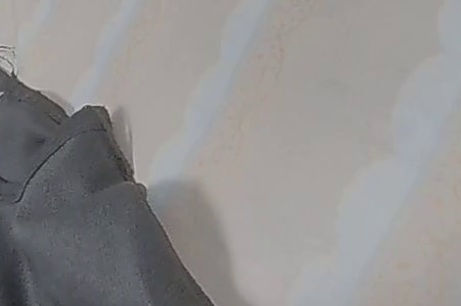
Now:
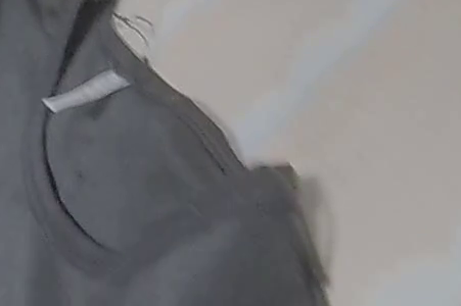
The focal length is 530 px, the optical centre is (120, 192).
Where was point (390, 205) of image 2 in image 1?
[152, 115]
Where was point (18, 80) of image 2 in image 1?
out of view
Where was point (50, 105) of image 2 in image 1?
out of view
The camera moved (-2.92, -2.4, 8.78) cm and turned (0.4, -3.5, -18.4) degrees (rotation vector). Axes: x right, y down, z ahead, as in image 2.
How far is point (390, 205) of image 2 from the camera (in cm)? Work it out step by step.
Match in image 1: (152, 115)
Lens distortion: too large to triangulate
Estimated depth ≈ 11.5 cm
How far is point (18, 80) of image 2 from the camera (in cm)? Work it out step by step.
Match in image 1: out of view, so can't triangulate
Estimated depth ≈ 27.9 cm
